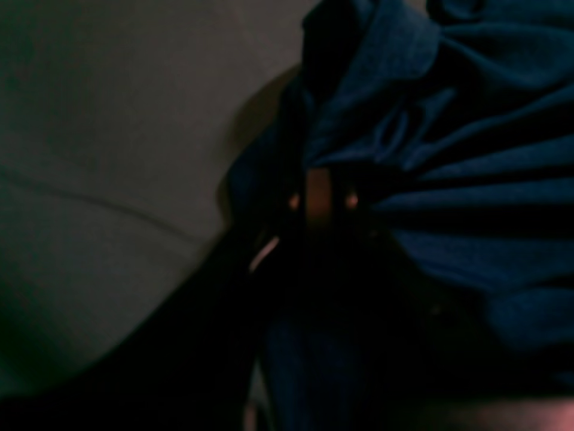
- what is distance of pixel 63,216 to the camera
- approx. 12.5 cm
- Estimate how far from the lens pixel 564,54 is.
- approx. 11.7 cm
- Work out how far pixel 210,134 is from the camera's viewpoint.
- approx. 13.0 cm
- depth of pixel 558,55
- approx. 11.7 cm
